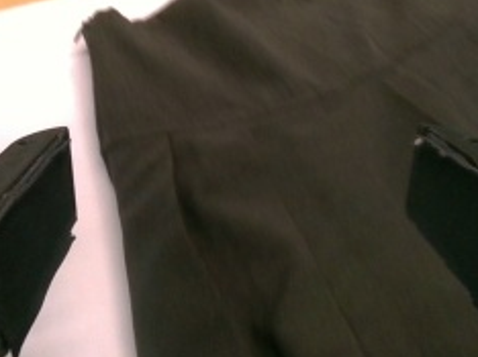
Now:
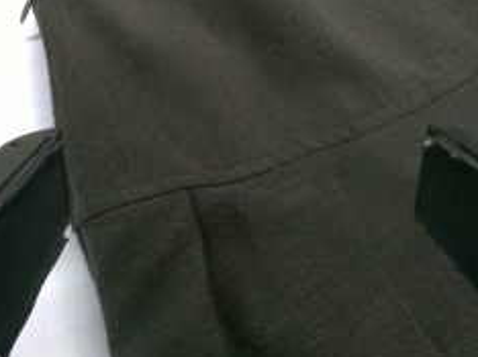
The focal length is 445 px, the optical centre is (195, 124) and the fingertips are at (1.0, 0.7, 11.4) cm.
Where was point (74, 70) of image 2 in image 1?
[107, 68]
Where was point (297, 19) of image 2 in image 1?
[246, 47]
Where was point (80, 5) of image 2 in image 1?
[113, 33]
